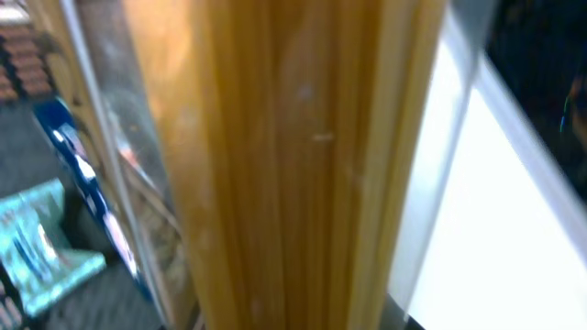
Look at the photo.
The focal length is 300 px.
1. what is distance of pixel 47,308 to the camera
0.324 m
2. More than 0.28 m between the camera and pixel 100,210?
yep
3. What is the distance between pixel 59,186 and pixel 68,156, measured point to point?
0.049 m
